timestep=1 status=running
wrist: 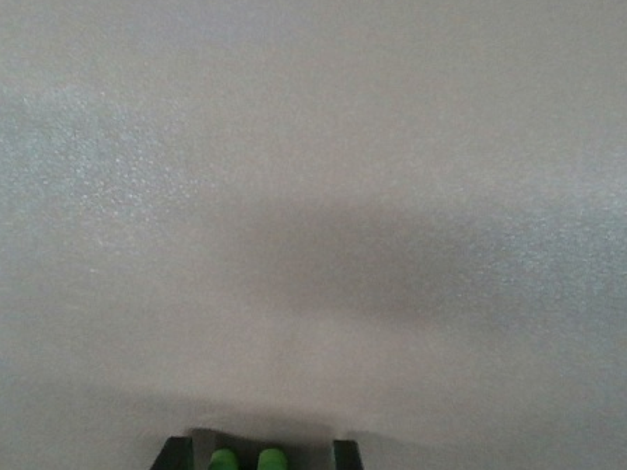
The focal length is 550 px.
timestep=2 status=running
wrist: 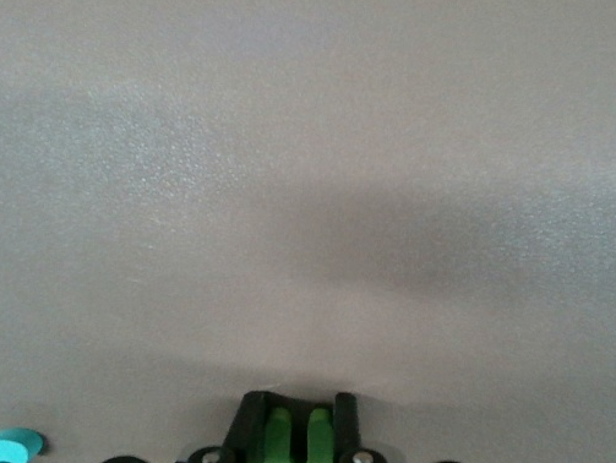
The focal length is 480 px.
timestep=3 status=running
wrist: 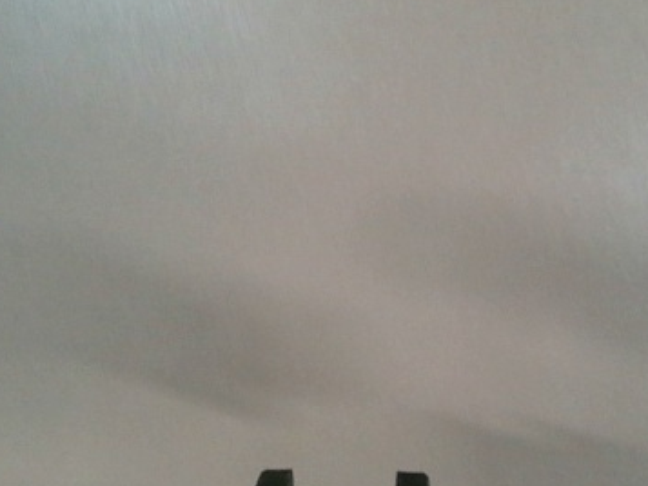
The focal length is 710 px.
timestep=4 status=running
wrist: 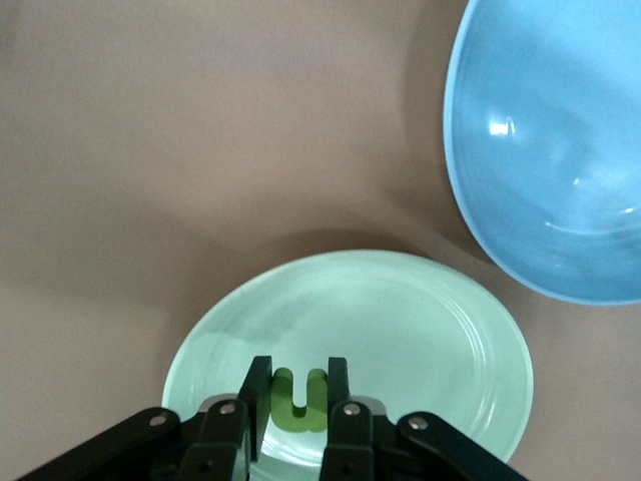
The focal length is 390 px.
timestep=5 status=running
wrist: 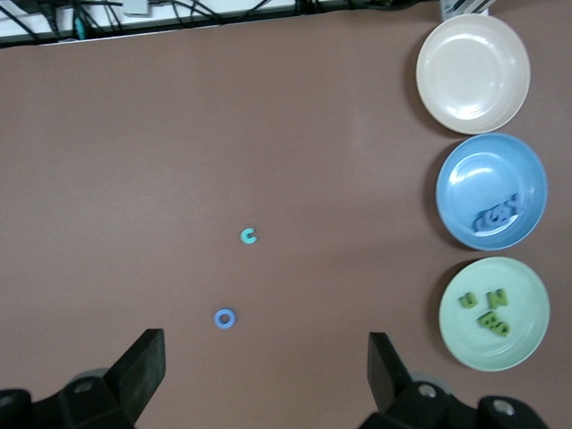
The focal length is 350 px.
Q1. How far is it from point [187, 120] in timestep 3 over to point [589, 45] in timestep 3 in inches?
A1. 5.0 inches.

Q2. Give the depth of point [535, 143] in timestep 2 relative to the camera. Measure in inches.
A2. 5.7 inches.

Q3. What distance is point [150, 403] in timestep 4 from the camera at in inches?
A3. 8.8 inches.

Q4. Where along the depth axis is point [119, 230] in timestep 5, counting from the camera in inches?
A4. 22.0 inches.

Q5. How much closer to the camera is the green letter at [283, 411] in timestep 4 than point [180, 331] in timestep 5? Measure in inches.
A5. 16.8 inches.

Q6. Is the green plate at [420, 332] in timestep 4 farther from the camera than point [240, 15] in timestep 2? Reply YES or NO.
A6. YES.

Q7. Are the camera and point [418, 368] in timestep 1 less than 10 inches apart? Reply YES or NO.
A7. YES.

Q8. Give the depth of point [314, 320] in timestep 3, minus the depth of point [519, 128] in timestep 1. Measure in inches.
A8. 3.1 inches.

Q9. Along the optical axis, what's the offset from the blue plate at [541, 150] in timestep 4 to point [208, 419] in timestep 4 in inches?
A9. -2.8 inches.

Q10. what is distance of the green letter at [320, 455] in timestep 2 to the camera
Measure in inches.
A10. 5.6 inches.

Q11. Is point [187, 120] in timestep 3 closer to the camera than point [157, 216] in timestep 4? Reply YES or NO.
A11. NO.

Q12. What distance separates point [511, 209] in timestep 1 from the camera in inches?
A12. 6.2 inches.

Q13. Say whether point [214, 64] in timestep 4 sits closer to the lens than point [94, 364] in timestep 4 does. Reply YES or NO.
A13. YES.

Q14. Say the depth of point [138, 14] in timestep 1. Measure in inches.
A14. 6.0 inches.

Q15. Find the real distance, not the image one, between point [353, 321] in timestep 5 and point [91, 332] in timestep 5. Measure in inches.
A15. 17.2 inches.

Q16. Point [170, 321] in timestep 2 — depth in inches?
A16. 6.1 inches.

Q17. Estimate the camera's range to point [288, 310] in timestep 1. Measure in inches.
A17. 6.2 inches.

